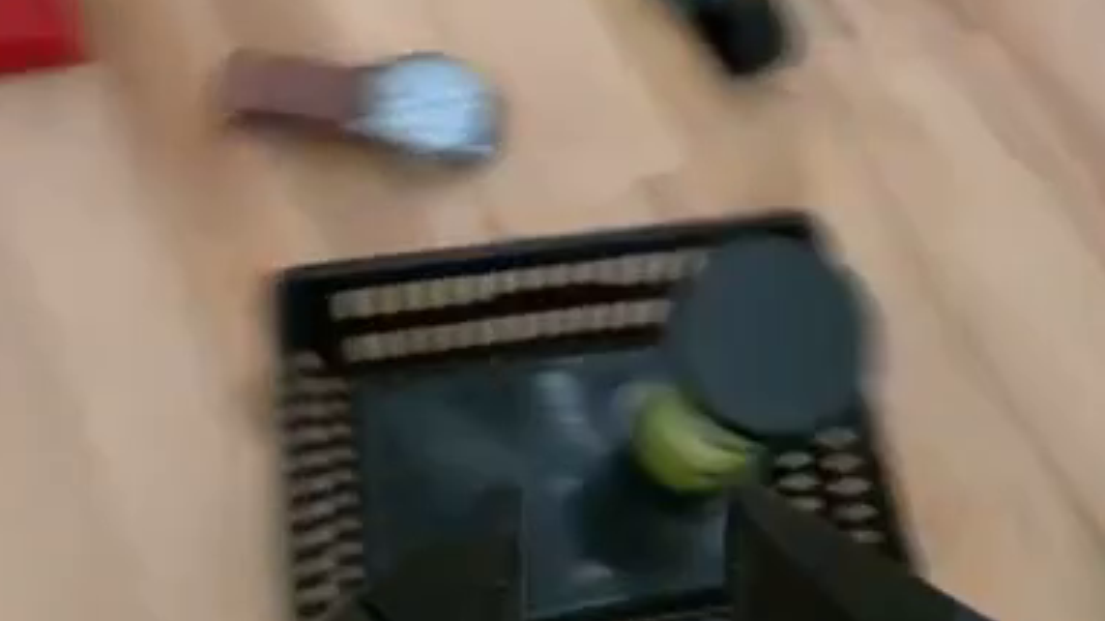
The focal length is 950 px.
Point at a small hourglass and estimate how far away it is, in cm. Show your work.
Position in the image: (735, 372)
Edge pixels: (665, 343), (855, 407)
Apparent size = sqrt((855 - 665)**2 + (407 - 343)**2) = 200 px
Actual size ~ 4.2 cm
Distance from the camera = focal length * actual size / apparent size = 950 * 4.2 / 200 = 19.9 cm
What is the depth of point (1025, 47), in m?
0.359
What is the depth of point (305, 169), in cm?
32.2
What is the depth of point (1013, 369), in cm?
31.5
